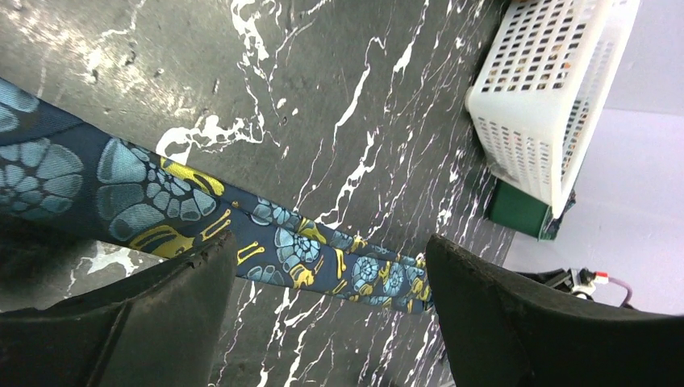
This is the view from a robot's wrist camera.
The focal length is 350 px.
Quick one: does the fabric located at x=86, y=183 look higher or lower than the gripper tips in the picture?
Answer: The fabric located at x=86, y=183 is higher in the picture.
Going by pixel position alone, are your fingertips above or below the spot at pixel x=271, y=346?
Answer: The fingertips appear above the spot at pixel x=271, y=346 in the image.
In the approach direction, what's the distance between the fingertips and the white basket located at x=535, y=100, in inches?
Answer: Roughly 7.3 in ahead of the tips.
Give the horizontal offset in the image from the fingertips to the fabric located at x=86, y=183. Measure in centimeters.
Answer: 7.5 cm to the left, roughly.
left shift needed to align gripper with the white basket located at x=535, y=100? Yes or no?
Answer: no
